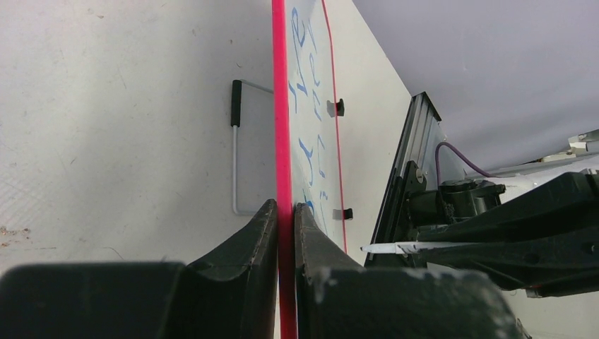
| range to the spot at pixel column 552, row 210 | 8.2 inches |
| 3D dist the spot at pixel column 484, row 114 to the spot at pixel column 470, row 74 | 4.4 inches |
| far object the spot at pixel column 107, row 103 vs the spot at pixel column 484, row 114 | the spot at pixel column 484, row 114 |
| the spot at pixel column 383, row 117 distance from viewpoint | 22.1 inches |
